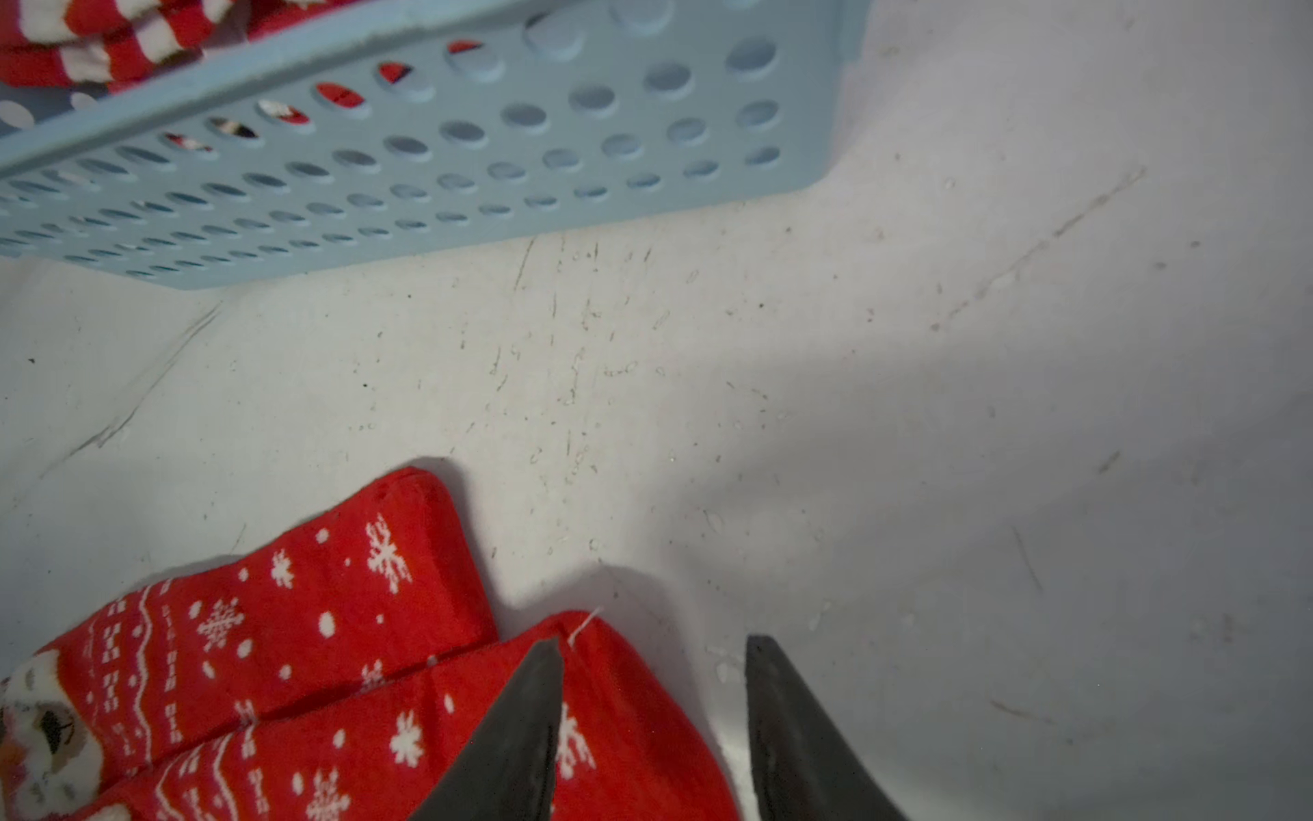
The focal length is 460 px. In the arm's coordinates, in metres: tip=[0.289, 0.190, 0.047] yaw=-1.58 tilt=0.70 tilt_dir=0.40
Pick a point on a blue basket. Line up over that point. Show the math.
Blue basket: at (613, 109)
Spot straight below the gripper: (688, 621)
Offset right in the picture ≈ 0.000 m
Offset up in the picture ≈ 0.101 m
Picture right, in the arm's axes = (cos(yaw), sin(yaw)) = (cos(-1.58), sin(-1.58)) = (-0.009, -1.000)
Picture up, in the arm's axes = (-sin(yaw), cos(yaw)) = (1.000, -0.009)
Move = offset right * picture right + offset up * picture up = 0.000 * (-0.009, -1.000) + 0.101 * (1.000, -0.009) = (0.101, -0.001) m
Goal = tip + move = (0.289, 0.190) + (0.101, -0.001) = (0.390, 0.189) m
Length of the move = sqrt(0.101^2 + (-0.001)^2) = 0.101 m
Lined up to begin with (within 0.02 m)? 0.101 >= 0.02, so no
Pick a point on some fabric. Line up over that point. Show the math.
Fabric: at (257, 640)
Spot straight below the gripper: (688, 621)
Offset right in the picture ≈ -0.152 m
Offset up in the picture ≈ -0.017 m
Picture right, in the arm's axes = (cos(yaw), sin(yaw)) = (cos(-1.58), sin(-1.58)) = (-0.009, -1.000)
Picture up, in the arm's axes = (-sin(yaw), cos(yaw)) = (1.000, -0.009)
Move = offset right * picture right + offset up * picture up = -0.152 * (-0.009, -1.000) + (-0.017) * (1.000, -0.009) = (-0.016, 0.152) m
Goal = tip + move = (0.289, 0.190) + (-0.016, 0.152) = (0.273, 0.342) m
Length of the move = sqrt((-0.016)^2 + 0.152^2) = 0.153 m
Lined up to begin with (within 0.02 m)? 0.153 >= 0.02, so no
